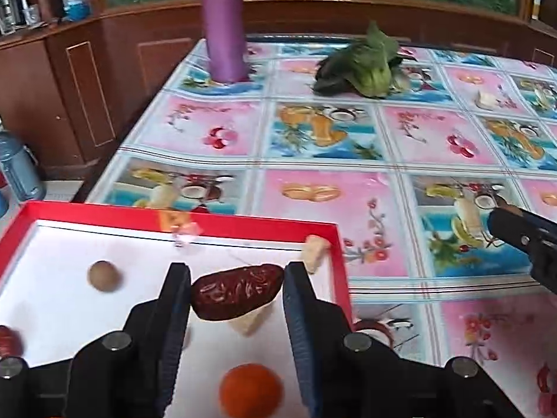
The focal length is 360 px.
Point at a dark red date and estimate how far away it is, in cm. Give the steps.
Position in the image: (223, 295)
Opposite edges: (234, 268), (242, 315)
Size in pixels = √((242 − 234)² + (315 − 268)²) = 48 px
Actual size ≈ 1.6 cm
Depth = focal length × actual size ÷ size in pixels = 360 × 1.6 ÷ 48 = 12.0 cm
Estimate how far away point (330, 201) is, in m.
0.32
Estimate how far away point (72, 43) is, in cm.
127.6
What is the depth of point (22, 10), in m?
1.33
